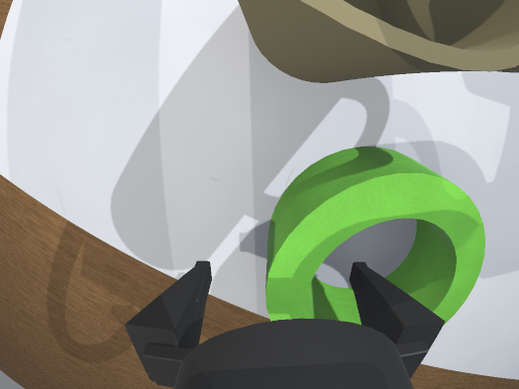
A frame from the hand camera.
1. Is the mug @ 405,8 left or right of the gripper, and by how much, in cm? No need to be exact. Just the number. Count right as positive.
5
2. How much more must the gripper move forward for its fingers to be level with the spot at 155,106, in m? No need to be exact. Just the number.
0.03
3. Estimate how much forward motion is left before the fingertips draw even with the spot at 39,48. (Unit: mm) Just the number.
29
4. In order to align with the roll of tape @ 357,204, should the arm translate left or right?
right
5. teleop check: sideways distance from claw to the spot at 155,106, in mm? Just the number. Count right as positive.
-67
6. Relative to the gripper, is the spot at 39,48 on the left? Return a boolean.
True
